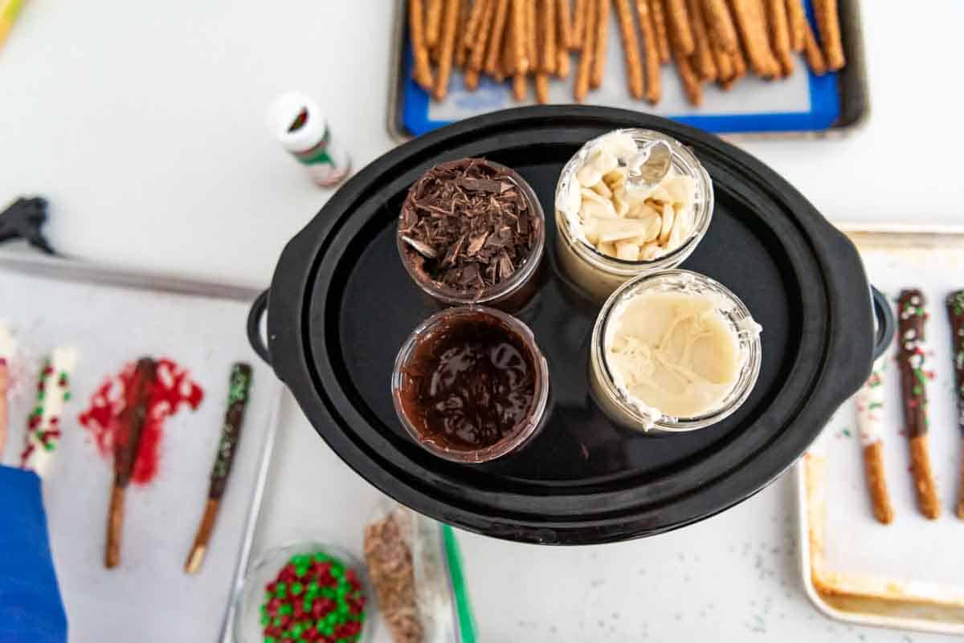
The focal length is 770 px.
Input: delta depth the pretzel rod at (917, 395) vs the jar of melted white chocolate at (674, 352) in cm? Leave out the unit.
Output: 15.0
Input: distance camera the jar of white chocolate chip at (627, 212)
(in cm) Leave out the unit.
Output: 40.8
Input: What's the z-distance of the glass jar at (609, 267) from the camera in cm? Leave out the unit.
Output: 39.9
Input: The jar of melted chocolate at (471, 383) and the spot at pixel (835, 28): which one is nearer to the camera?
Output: jar of melted chocolate at (471, 383)
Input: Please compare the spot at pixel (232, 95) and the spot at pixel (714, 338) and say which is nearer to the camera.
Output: spot at pixel (714, 338)
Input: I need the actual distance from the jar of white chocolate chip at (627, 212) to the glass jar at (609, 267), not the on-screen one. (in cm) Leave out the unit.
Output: 3.4
